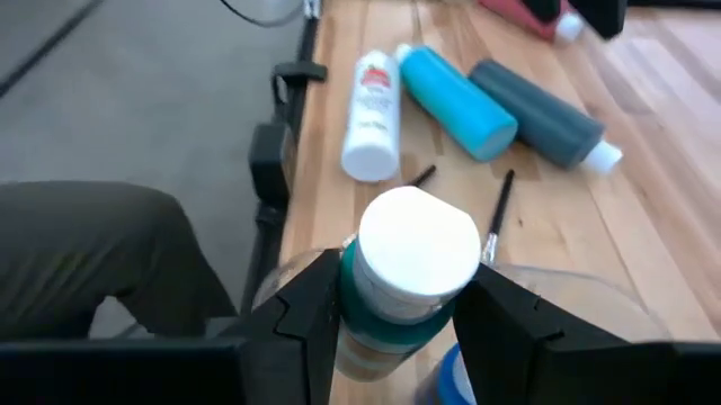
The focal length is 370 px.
If you scanned the image starting at its right edge, which would you reach last, the dark teal bottle seen at 541,101 or the teal paint bottle seen at 408,270?
Answer: the teal paint bottle
Would it be accurate to say the white tube is farther from the camera than the white cap seen at 418,244?
Answer: yes
If this photo were rotated 180 degrees, would the dark teal bottle seen at 541,101 end up right of centre?
Answer: no
If the only one of the white tube and the teal paint bottle seen at 408,270 left unmoved is the one nearest the lens, is the white tube left unmoved?
Answer: no
With focus locked on the white cap seen at 418,244, does the dark teal bottle seen at 541,101 sit behind the focus or in front of the focus?
Answer: behind the focus
